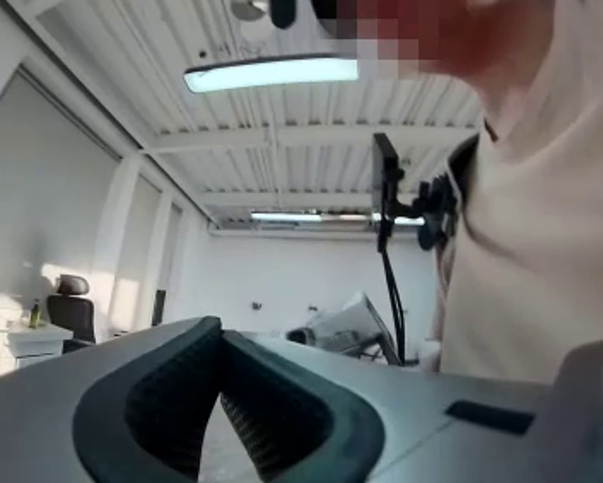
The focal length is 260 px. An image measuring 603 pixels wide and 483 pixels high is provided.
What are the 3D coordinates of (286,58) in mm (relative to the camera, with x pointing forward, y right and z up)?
(1399, -34, 1127)

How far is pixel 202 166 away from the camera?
3.255 meters

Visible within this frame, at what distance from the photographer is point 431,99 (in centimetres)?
222.2

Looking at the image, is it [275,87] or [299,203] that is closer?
[275,87]

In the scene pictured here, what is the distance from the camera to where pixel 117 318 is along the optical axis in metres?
2.426

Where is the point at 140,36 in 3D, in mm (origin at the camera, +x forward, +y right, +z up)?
(1277, -1072, 1513)

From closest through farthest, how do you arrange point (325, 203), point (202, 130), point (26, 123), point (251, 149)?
point (26, 123)
point (202, 130)
point (251, 149)
point (325, 203)

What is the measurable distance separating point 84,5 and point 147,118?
1353 mm

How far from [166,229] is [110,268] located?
1212mm

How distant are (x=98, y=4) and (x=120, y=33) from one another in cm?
28.3

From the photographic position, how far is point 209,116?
229.4cm

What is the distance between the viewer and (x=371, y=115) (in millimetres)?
2441

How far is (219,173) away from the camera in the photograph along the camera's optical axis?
345.9cm

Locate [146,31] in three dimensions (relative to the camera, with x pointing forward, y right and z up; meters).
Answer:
(1.251, -1.011, 1.520)

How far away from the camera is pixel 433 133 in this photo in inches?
101.78

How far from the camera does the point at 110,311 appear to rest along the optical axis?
90.33 inches

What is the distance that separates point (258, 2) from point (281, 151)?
6.626 ft

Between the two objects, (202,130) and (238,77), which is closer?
(238,77)

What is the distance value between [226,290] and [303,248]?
1628 millimetres

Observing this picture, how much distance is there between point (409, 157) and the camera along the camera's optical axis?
10.309 ft

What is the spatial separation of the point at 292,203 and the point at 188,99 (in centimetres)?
241.9

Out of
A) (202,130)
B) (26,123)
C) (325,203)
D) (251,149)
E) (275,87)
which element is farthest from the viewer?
(325,203)

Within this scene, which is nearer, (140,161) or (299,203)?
(140,161)
